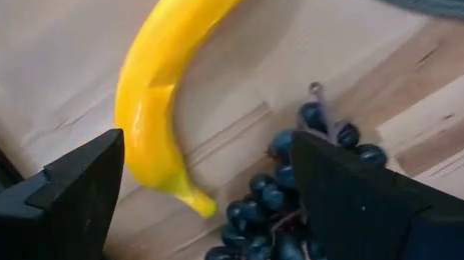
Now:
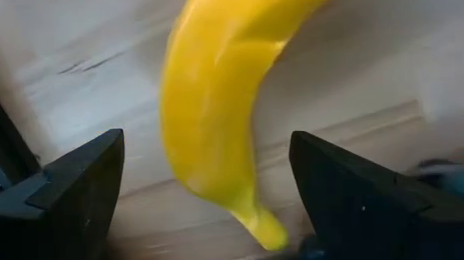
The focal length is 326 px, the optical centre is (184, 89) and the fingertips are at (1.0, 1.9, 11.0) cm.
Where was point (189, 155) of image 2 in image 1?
[140, 161]
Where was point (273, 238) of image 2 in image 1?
[206, 207]
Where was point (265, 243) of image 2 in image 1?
[201, 211]
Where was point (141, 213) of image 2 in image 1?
[122, 220]
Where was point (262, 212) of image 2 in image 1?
[197, 193]
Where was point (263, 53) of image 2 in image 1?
[162, 93]
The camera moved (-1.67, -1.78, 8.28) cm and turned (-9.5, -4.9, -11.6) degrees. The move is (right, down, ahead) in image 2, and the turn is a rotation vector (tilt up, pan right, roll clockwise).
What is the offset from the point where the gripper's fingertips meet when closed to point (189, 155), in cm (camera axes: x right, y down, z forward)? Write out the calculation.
Match in image 1: (140, 161)
Lens distortion: small
Without the rotation = (140, 161) rotated by (9.5, 4.9, 11.6) degrees = (161, 99)
Parallax in y = 99 - 155 = -56 px
Pixels from centre = 99 - 89 = 10 px
Depth = (focal length · move down - pixels from centre · move ahead) / parallax = (326 · (-1.78) - 10 · 8.28) / (-56) = (-580.28 - 82.8) / (-56) = -663.08 / (-56) = 11.8 cm
Right of the camera = (x - centre x) · depth / focal length = (189 - 184) · 11.8 / 326 = 0.2 cm
Down from the camera = (y - centre y) · depth / focal length = (155 - 89) · 11.8 / 326 = 2.4 cm
Offset = (right, down, depth) - fingertips = (0.2, 2.4, 11.8) - (1.0, 1.9, 11.0) = (-0.8, 0.5, 0.8) cm
Between the fingers? maybe
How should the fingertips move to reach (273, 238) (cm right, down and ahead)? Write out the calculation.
Match in image 1: (206, 207)
Lens distortion: small
Without the rotation = (206, 207) rotated by (9.5, 4.9, 11.6) degrees = (214, 154)
Parallax in y = 154 - 238 = -84 px
Pixels from centre = 154 - 89 = 65 px
Depth = (focal length · move down - pixels from centre · move ahead) / parallax = (326 · (-1.78) - 65 · 8.28) / (-84) = (-580.28 - 538.2) / (-84) = -1118.48 / (-84) = 13.3 cm
Right of the camera = (x - centre x) · depth / focal length = (273 - 184) · 13.3 / 326 = 3.6 cm
Down from the camera = (y - centre y) · depth / focal length = (238 - 89) · 13.3 / 326 = 6.1 cm
Offset = (right, down, depth) - fingertips = (3.6, 6.1, 13.3) - (1.0, 1.9, 11.0) = (2.6, 4.2, 2.3) cm
Between the fingers? no
